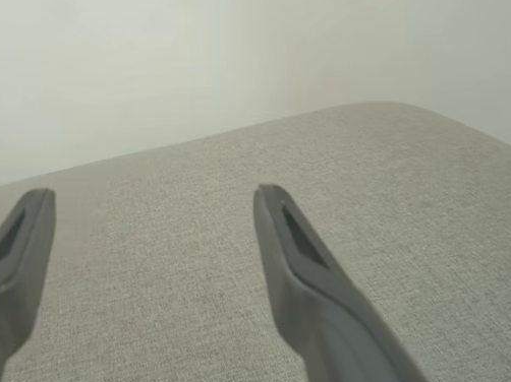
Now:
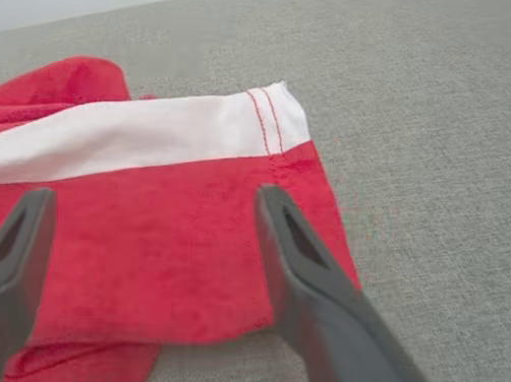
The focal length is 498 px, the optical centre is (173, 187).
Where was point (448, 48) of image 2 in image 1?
[341, 201]
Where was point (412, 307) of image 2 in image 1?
out of view
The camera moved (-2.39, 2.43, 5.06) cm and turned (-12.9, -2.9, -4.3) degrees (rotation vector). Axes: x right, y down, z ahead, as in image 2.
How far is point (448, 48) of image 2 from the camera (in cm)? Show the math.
Match in image 1: (341, 201)
Lens distortion: small
Corrected for the turn = (341, 201) rotated by (12.9, 2.9, 4.3) degrees = (375, 101)
Parallax in x = 375 - 448 = -73 px
Pixels from centre = 375 - 173 = 202 px
Depth = (focal length * move right - pixels from centre * move ahead) / parallax = (498 * (-2.39) - 202 * 5.06) / (-73) = (-1190.22 - 1022.12) / (-73) = -2212.34 / (-73) = 30.3 cm
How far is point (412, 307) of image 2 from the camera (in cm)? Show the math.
Match in image 1: out of view, so can't triangulate
Estimated depth: about 17.7 cm
